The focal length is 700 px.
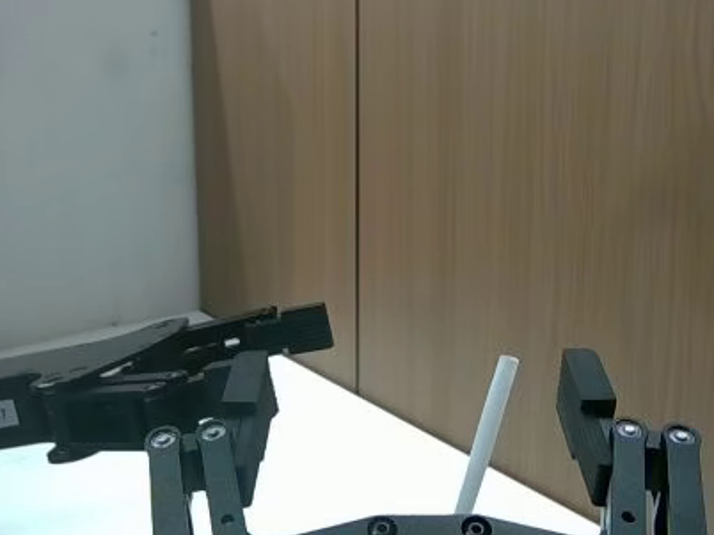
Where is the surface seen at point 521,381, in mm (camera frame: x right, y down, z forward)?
(132, 90, 564)

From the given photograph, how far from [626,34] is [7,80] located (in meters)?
0.654

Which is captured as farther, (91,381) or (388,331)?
(388,331)

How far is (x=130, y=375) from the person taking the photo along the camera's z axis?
0.727 feet

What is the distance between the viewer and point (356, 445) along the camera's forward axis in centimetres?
63.6

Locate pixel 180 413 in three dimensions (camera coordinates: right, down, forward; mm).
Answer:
(-52, 43, 211)

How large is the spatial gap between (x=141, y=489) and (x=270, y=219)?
342 mm

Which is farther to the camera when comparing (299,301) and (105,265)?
(105,265)

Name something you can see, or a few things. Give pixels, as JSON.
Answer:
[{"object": "straw", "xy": [483, 448]}]

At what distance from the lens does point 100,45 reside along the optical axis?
0.816 meters

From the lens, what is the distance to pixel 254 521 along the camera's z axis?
535mm

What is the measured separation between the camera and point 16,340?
2.783 ft

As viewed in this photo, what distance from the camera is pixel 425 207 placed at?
0.613 m

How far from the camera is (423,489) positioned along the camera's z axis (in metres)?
0.570

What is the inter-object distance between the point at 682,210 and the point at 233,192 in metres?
0.575

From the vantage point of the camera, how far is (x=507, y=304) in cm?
56.1

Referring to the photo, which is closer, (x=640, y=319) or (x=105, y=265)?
(x=640, y=319)

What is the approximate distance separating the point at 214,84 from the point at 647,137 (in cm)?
58.2
